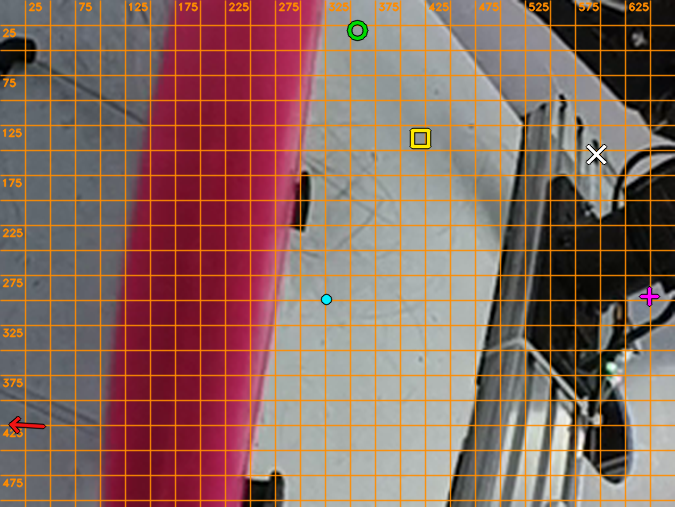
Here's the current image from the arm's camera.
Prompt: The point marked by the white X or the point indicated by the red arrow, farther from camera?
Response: point marked by the white X

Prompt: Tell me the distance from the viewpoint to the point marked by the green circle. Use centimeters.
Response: 61.3

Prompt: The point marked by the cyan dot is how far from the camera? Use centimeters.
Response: 46.5

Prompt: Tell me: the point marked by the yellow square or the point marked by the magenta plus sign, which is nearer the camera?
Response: point marked by the yellow square

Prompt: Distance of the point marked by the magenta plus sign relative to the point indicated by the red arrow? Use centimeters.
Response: 55.4

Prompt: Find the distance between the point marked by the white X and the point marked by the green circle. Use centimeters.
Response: 31.5

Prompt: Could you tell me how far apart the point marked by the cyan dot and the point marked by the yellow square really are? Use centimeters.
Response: 19.4

